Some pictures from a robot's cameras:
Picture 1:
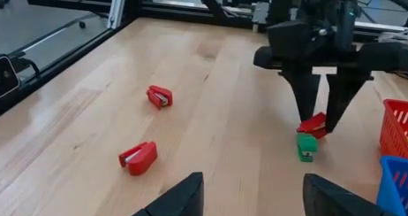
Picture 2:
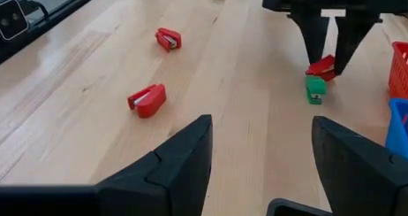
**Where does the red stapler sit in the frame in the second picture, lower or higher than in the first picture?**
higher

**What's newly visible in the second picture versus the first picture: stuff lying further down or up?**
down

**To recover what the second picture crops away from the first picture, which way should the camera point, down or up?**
up

